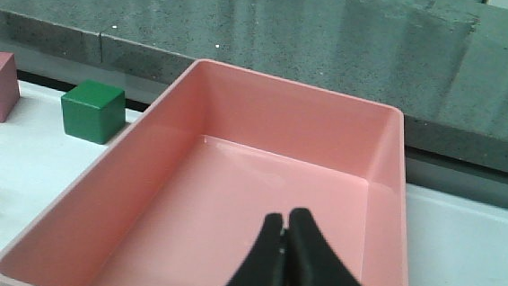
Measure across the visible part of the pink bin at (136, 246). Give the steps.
True size ~ 26.7 cm
Opposite edges: (46, 208), (404, 198)
Size in pixels = sqrt((404 - 46)**2 + (208 - 198)**2) = 358 px
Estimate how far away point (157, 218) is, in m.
0.424
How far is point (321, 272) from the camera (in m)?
0.082
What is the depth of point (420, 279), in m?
0.428
